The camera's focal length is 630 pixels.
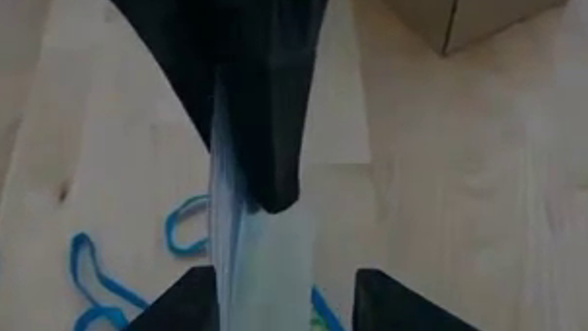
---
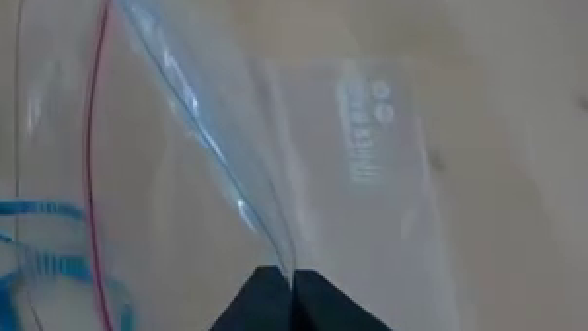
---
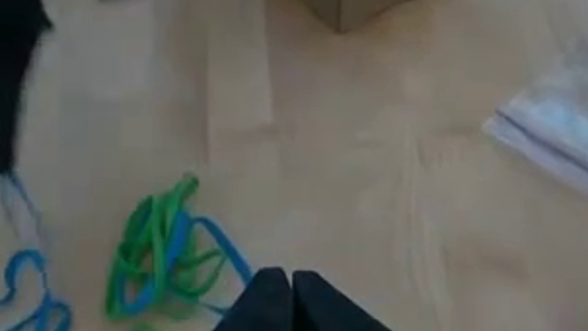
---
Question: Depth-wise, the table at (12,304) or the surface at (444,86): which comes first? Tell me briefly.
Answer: The table at (12,304) sits closer.

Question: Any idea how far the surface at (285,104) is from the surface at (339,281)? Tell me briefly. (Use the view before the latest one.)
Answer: Looks like 6.7 centimeters.

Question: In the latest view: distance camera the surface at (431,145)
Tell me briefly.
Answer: Maybe 40.5 centimeters.

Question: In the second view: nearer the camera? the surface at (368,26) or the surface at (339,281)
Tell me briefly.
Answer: Closer: the surface at (339,281)

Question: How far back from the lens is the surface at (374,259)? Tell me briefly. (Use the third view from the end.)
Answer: The surface at (374,259) sits about 32.8 centimeters away.

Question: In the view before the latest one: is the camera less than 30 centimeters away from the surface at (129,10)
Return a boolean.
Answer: true

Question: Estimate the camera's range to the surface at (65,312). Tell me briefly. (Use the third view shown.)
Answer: 34.1 centimeters from the camera.

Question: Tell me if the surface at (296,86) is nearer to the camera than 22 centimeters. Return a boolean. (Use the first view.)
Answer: true

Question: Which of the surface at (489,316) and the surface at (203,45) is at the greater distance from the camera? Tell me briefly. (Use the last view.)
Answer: The surface at (203,45), I'd say.

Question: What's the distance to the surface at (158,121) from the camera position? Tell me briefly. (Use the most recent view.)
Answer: It's about 42.5 centimeters away.

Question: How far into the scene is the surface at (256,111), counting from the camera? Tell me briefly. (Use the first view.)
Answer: Roughly 14.1 centimeters.

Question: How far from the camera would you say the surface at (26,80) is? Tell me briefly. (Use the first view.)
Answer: 40.9 centimeters, roughly.

